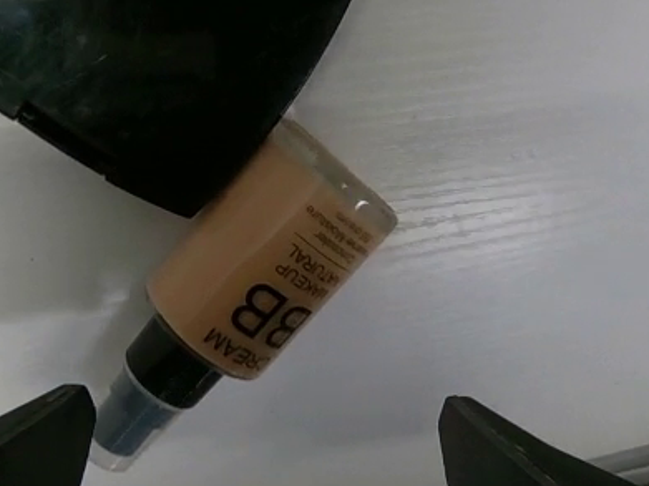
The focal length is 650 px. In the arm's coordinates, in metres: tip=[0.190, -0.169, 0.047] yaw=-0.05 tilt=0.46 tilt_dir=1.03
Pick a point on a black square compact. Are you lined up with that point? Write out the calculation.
Black square compact: at (140, 43)
Going straight down, the gripper lands at: (256, 387)
Offset right in the image ≈ -0.020 m
Offset up in the image ≈ 0.075 m
Image right, in the arm's axes = (cos(yaw), sin(yaw)) = (cos(-0.05), sin(-0.05)) = (0.999, -0.050)
Image up, in the arm's axes = (-sin(yaw), cos(yaw)) = (0.050, 0.999)
Move = offset right × image right + offset up × image up = -0.020 × (0.999, -0.050) + 0.075 × (0.050, 0.999) = (-0.016, 0.076) m
Target = tip + move = (0.190, -0.169) + (-0.016, 0.076) = (0.174, -0.093) m
Distance to move = √((-0.016)² + 0.076²) = 0.078 m
Lined up (within 0.02 m)? 0.078 ≥ 0.02, so no
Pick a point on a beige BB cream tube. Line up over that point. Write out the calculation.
Beige BB cream tube: at (264, 276)
Going straight down, the gripper lands at: (256, 387)
Offset right in the image ≈ 0.002 m
Offset up in the image ≈ 0.029 m
Image right, in the arm's axes = (cos(yaw), sin(yaw)) = (cos(-0.05), sin(-0.05)) = (0.999, -0.050)
Image up, in the arm's axes = (-sin(yaw), cos(yaw)) = (0.050, 0.999)
Move = offset right × image right + offset up × image up = 0.002 × (0.999, -0.050) + 0.029 × (0.050, 0.999) = (0.003, 0.029) m
Target = tip + move = (0.190, -0.169) + (0.003, 0.029) = (0.193, -0.140) m
Distance to move = √(0.003² + 0.029²) = 0.029 m
Lined up already (within 0.02 m)? 0.029 ≥ 0.02, so no
